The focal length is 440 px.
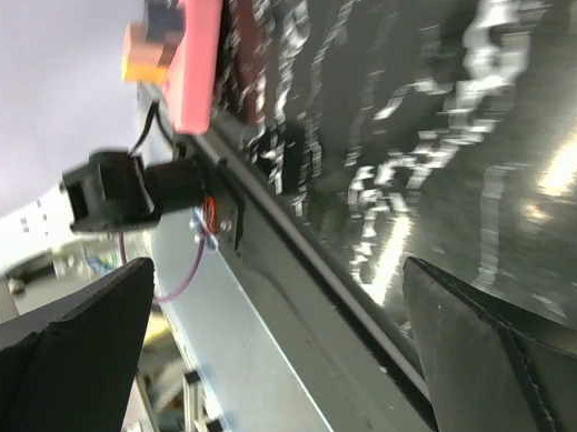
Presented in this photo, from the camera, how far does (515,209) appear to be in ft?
0.644

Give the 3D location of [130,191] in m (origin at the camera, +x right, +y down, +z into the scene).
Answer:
(-0.163, -0.025, 0.446)

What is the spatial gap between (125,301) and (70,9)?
2.108ft

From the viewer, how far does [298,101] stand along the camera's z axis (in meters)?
0.327

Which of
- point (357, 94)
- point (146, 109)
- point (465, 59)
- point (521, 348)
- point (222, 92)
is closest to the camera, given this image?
point (521, 348)

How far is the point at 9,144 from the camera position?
0.691m

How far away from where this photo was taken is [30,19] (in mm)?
594

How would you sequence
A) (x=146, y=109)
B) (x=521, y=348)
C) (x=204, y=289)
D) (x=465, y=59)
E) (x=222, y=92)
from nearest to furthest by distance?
(x=521, y=348) < (x=465, y=59) < (x=222, y=92) < (x=204, y=289) < (x=146, y=109)

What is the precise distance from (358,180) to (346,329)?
12.3 cm

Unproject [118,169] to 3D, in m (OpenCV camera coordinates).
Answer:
(-0.175, -0.048, 0.445)

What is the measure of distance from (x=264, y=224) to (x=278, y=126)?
4.16 inches

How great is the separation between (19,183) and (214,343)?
438 millimetres

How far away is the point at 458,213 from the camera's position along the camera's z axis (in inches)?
8.83

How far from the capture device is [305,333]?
1.308ft

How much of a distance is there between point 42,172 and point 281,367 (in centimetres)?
56.2

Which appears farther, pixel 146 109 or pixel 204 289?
pixel 146 109

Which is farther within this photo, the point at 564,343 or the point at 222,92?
the point at 222,92

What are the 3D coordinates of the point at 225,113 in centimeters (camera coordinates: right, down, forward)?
(-6.6, -10.6, 45.0)

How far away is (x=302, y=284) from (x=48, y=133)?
1.841 ft

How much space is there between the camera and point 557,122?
0.565 ft

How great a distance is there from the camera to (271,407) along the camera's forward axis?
520mm

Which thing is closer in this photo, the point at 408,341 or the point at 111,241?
the point at 408,341

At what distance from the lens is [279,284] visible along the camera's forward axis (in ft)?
1.387
